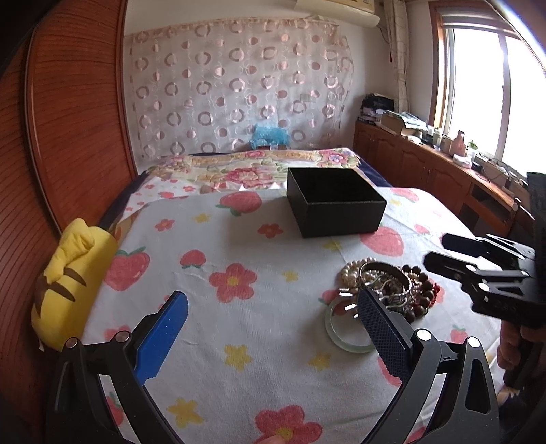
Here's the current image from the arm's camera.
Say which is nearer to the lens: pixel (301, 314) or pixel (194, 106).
Pixel (301, 314)
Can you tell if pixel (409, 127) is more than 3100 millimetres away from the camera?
No
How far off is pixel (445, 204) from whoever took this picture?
1093 millimetres
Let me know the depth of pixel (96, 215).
697 millimetres
